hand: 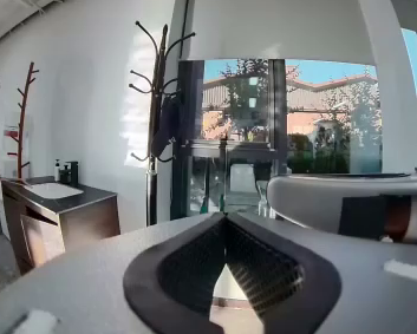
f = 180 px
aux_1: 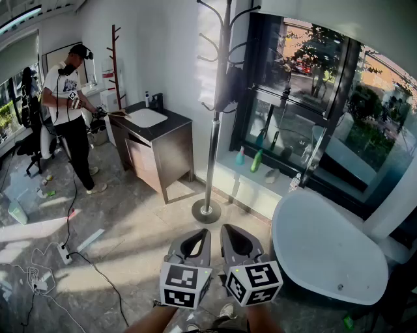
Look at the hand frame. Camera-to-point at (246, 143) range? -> 123.5 centimeters
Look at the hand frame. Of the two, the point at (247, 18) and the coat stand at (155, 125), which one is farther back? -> the point at (247, 18)
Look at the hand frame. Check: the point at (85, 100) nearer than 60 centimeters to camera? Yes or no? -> no
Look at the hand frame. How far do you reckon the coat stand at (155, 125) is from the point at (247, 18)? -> 108.9 centimeters
